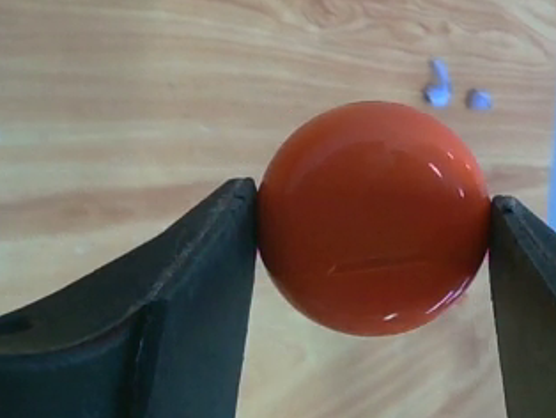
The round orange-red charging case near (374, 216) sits 5.3 inches from the camera.
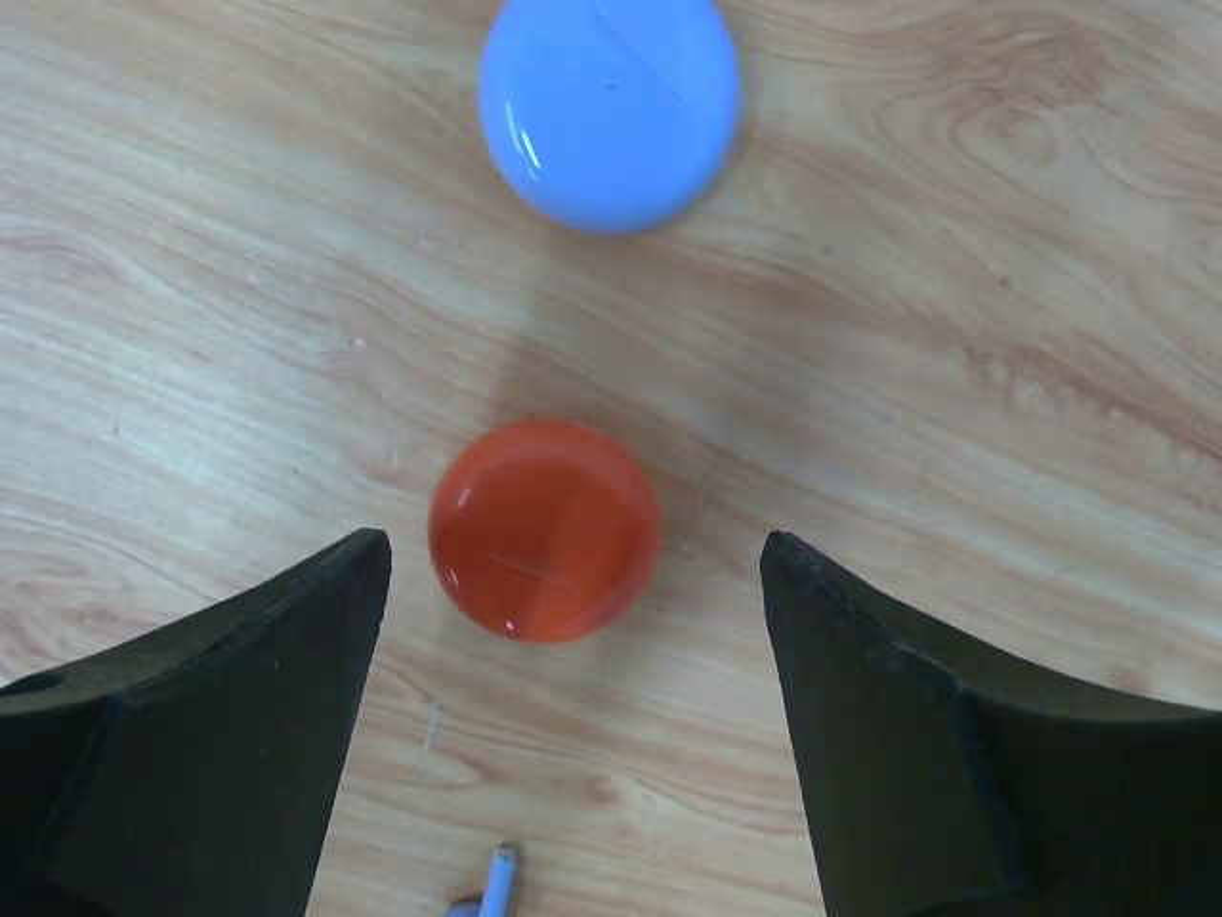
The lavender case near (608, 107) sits 5.3 inches from the camera.
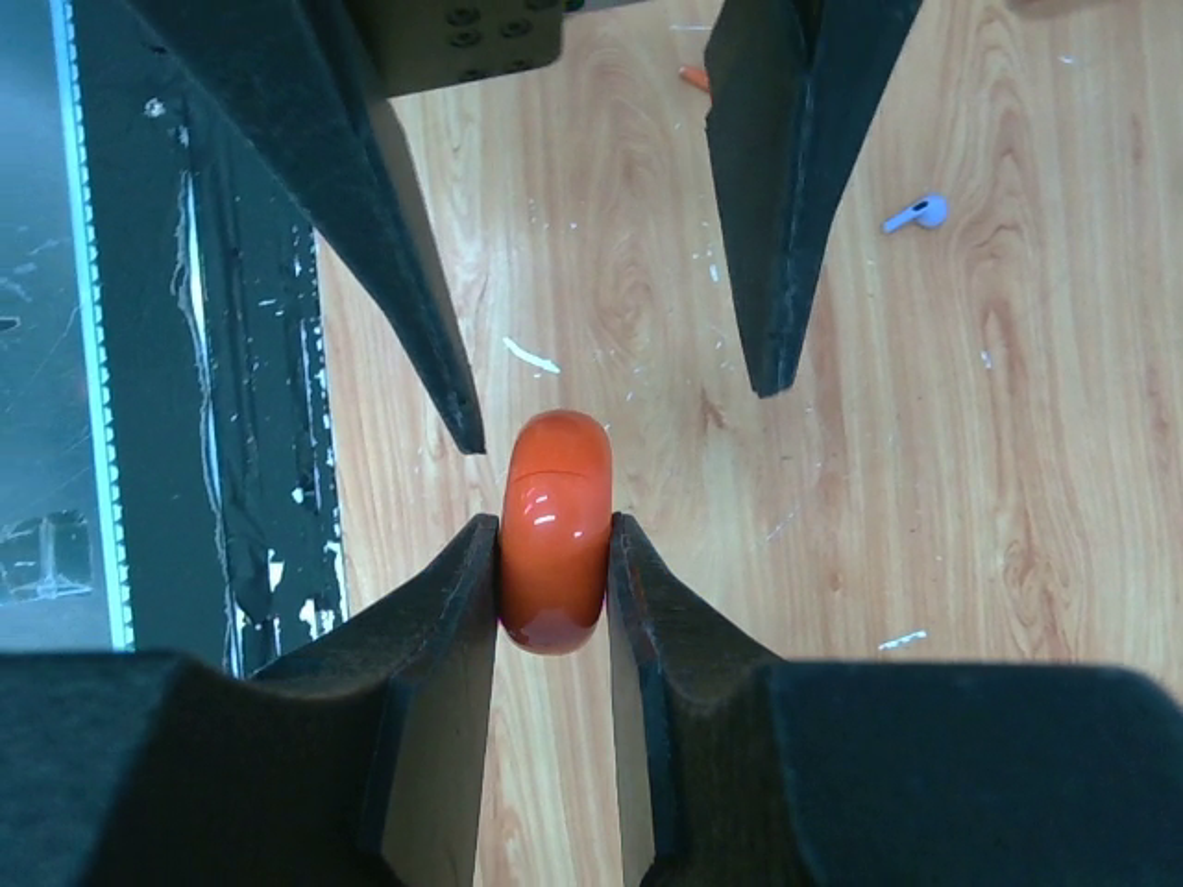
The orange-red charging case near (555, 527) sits 4.9 inches from the camera.
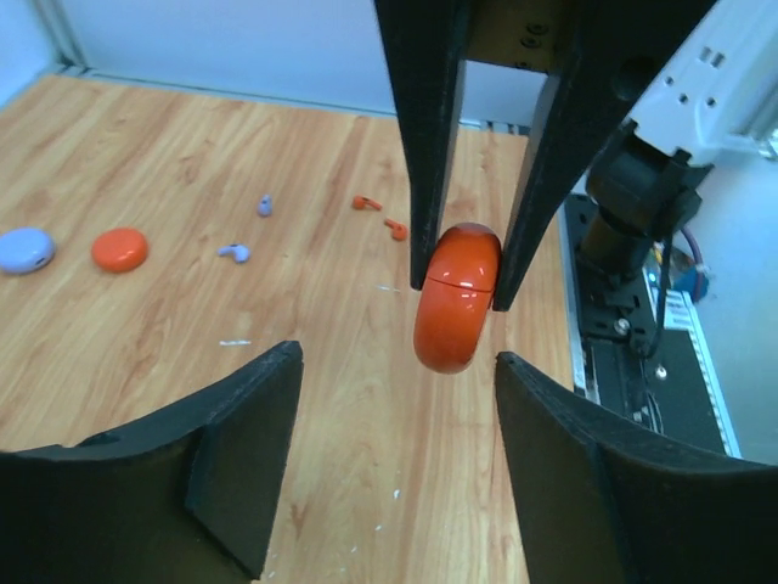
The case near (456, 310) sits 5.2 inches from the camera.
